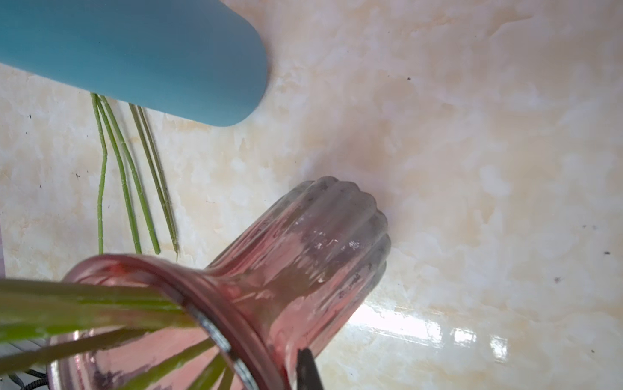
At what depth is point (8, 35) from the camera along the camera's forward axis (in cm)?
10.8

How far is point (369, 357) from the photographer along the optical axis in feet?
0.925

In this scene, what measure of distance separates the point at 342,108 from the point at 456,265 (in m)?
0.158

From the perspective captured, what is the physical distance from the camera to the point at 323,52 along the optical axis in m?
0.265

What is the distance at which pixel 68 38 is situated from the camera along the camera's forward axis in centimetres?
12.3

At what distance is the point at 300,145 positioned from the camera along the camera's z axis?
0.921 ft

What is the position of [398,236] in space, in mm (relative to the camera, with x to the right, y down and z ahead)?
(75, 34, 263)

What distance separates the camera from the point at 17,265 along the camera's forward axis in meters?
0.457

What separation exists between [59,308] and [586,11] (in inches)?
12.45

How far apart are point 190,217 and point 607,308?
371mm

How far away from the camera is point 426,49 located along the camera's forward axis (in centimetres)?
24.3

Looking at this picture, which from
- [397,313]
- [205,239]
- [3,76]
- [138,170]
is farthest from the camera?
[3,76]

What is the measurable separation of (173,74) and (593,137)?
285 millimetres

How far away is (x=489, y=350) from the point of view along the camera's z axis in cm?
25.1

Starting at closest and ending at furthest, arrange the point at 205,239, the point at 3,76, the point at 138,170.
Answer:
the point at 205,239
the point at 138,170
the point at 3,76

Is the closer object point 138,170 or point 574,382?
point 574,382

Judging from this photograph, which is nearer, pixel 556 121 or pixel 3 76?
pixel 556 121

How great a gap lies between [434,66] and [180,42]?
0.623 ft

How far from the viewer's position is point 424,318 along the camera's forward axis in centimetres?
26.4

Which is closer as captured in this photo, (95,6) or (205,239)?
(95,6)

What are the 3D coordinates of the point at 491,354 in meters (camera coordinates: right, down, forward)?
(0.146, 0.123, 0.251)

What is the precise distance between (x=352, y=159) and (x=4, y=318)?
242 mm

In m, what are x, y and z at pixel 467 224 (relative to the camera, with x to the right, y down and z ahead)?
(0.123, 0.023, 0.246)
